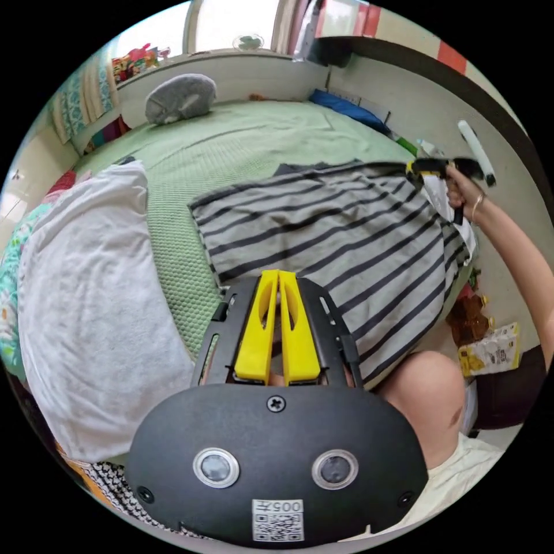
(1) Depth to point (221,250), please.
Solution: 0.194 m
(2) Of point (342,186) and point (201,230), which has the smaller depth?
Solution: point (201,230)
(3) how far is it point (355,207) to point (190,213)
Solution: 0.275 m
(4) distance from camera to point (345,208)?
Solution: 0.245 m
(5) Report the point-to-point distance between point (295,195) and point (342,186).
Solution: 0.111 m
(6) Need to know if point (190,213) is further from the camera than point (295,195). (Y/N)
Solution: N
